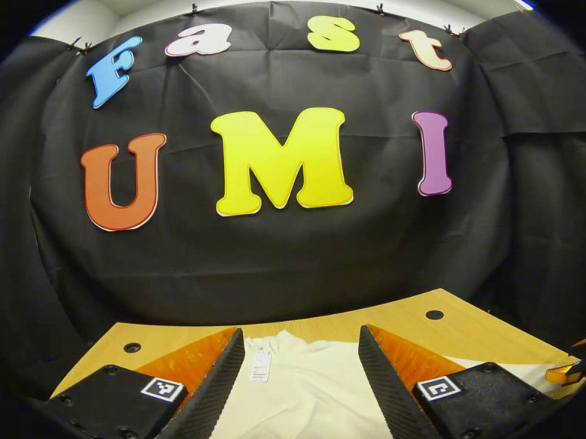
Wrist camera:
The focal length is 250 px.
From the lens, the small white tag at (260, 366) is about 398 millimetres away.
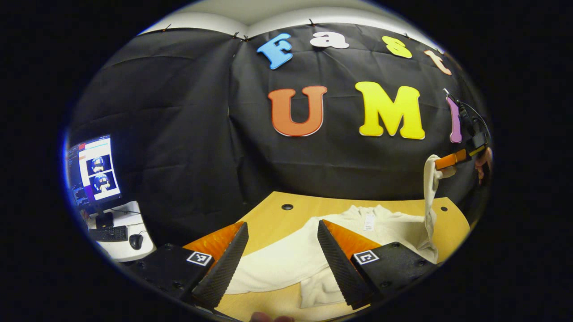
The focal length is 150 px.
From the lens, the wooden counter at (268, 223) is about 453 millimetres away.
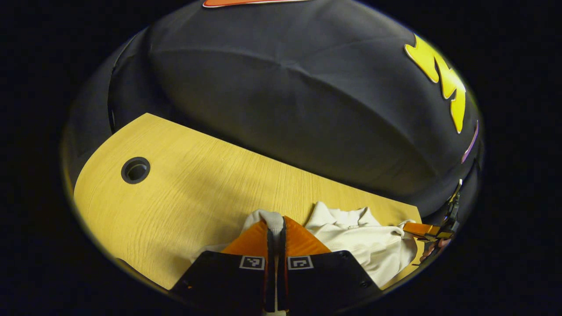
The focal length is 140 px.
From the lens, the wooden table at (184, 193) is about 169 millimetres away.
